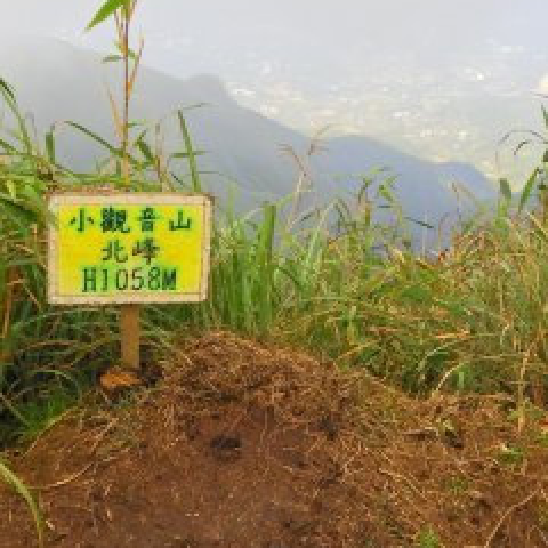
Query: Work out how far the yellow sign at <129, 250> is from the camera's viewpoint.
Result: 176.1 centimetres
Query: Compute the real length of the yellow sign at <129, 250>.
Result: 31.2 centimetres
